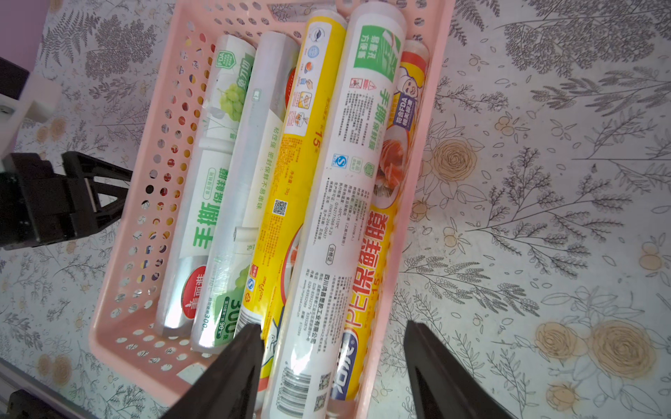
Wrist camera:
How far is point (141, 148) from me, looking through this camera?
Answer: About 233 mm
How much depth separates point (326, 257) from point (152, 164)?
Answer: About 64 mm
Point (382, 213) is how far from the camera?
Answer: About 201 mm
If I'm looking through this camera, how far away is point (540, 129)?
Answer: About 210 mm
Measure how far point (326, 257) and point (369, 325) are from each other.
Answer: About 72 mm
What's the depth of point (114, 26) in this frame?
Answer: About 389 mm
